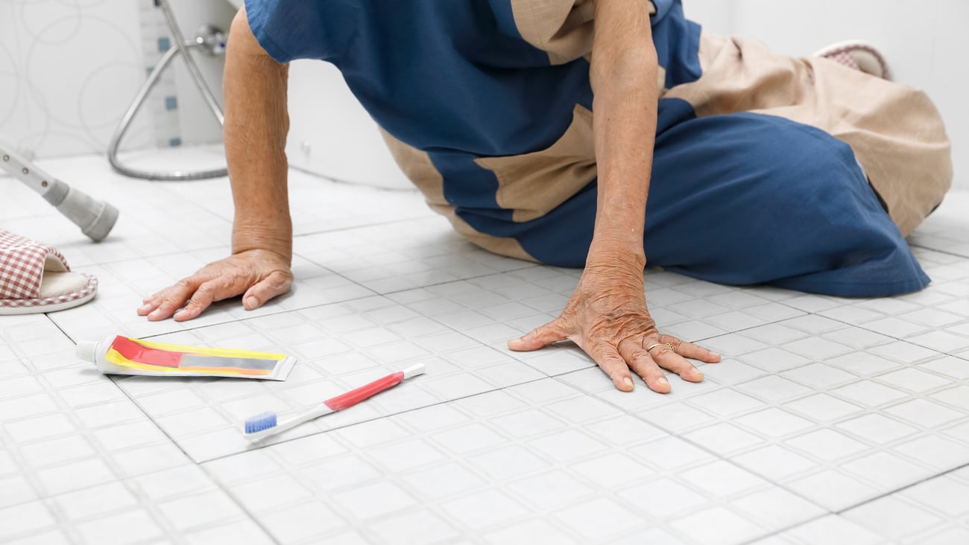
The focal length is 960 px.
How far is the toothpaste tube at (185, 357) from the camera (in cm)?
106.0
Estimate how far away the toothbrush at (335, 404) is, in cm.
95.6
